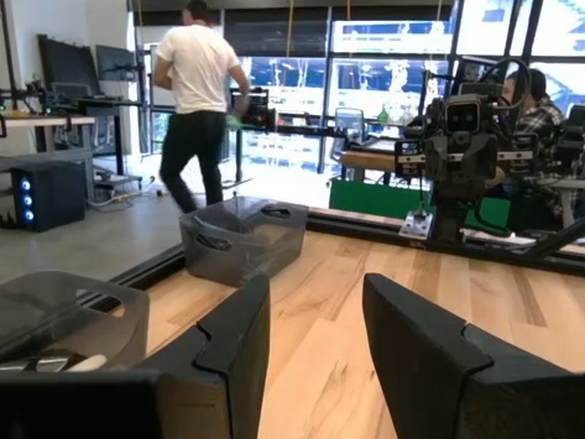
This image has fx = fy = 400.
Query: What's the depth to the table near (301, 268)?
A) 0.90 m
B) 0.42 m
C) 0.29 m
D) 0.62 m
Result: D
Query: Now determine: pixel (184, 43) or pixel (398, 56), which is farther from the camera?
A) pixel (398, 56)
B) pixel (184, 43)
Result: A
Query: Camera-to-pixel (72, 173) range?
A) 1.45 m
B) 3.11 m
C) 6.69 m
Result: B
Query: Now determine: pixel (440, 226) or pixel (89, 125), which is farther from the camera?
A) pixel (89, 125)
B) pixel (440, 226)
Result: A
Query: Please tell me the depth of pixel (277, 220) as seen from the camera.
A) 0.71 m
B) 0.35 m
C) 0.08 m
D) 0.17 m
Result: A
Query: What's the z-distance of pixel (187, 254) from the camera?
A) 0.32 m
B) 0.57 m
Result: B
